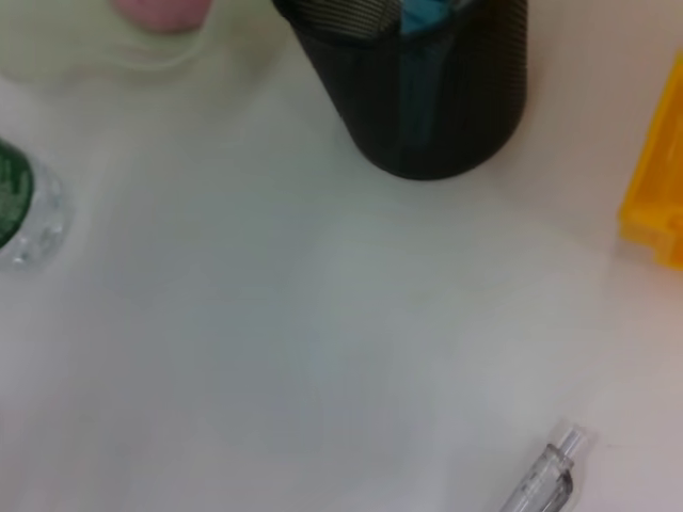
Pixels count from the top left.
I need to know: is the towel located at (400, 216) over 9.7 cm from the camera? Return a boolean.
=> No towel in this image.
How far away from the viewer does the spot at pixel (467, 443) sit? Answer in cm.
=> Around 24.1 cm.
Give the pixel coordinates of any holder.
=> (426, 96)
